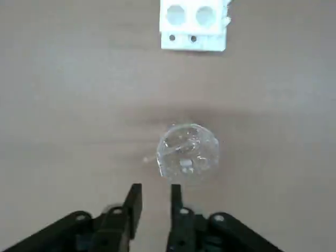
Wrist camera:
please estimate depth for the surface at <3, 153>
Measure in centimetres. It's about 35.1 centimetres away.
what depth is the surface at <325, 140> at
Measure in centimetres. 35.9 centimetres, roughly.
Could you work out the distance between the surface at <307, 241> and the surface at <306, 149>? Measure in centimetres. approx 18.2 centimetres
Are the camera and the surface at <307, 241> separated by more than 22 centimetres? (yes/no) yes
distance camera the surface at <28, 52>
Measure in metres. Roughly 0.327 metres from the viewpoint.
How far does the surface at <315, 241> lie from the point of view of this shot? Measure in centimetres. I'd estimate 38.9 centimetres.
